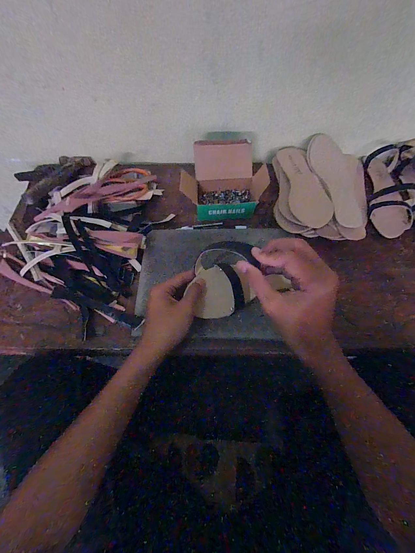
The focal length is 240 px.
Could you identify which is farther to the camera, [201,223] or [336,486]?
[201,223]

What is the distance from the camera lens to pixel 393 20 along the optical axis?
0.373 m

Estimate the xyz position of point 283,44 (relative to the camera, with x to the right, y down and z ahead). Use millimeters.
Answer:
(132, -402, 407)

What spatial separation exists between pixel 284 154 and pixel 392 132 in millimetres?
246

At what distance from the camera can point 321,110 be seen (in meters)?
0.481

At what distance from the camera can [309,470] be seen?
0.298 metres

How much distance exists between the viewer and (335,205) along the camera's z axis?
443 millimetres

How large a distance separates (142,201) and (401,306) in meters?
0.531

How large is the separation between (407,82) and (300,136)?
199mm

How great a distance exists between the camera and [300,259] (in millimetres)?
251

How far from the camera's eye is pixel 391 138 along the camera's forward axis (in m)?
0.531

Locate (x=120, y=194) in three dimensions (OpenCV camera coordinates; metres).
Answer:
(-0.181, -0.172, 0.492)

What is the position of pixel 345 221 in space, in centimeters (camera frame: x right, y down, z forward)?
(25.4, -10.1, 43.4)

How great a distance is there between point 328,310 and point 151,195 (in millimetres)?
413

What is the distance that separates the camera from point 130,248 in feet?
1.312

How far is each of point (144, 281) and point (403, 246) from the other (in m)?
0.501

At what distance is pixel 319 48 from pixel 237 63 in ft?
0.465

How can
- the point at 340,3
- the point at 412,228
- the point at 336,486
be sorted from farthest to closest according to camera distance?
the point at 412,228 > the point at 340,3 > the point at 336,486

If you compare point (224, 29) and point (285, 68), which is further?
point (285, 68)

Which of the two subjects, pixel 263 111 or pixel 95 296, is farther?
pixel 263 111

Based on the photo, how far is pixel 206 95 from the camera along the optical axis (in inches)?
17.90

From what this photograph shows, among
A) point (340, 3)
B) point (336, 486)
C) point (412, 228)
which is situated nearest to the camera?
point (336, 486)

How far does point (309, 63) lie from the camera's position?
42.5 cm
